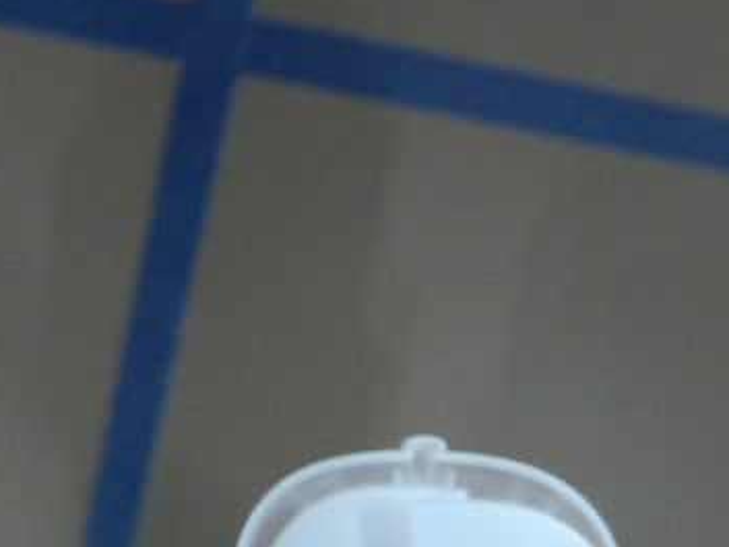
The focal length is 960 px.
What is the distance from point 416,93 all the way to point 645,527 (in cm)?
10.6

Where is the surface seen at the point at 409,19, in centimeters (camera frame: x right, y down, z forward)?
(0.8, -4.6, 17.3)

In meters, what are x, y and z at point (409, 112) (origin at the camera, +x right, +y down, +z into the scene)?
(0.008, -0.030, 0.178)

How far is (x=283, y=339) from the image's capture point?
18.8 centimetres

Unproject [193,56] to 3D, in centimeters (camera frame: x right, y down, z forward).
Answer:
(-3.1, -3.9, 17.2)

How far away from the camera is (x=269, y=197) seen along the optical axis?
0.180 meters

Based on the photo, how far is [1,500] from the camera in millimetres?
193

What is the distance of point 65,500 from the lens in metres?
0.194

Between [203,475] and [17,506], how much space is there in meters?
0.038

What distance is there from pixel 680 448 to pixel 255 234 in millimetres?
101

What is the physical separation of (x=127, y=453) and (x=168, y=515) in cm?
1.6

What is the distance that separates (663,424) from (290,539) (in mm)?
91

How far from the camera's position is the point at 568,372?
19.7 cm

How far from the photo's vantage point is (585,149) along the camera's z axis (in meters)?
0.183

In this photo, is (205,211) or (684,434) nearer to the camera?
(205,211)

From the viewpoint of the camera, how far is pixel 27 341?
0.603 feet

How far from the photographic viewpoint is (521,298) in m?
0.191

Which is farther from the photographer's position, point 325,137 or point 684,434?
point 684,434

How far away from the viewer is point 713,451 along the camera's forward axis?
0.672 feet

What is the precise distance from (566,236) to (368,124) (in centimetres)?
4.5

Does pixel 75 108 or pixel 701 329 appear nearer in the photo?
pixel 75 108
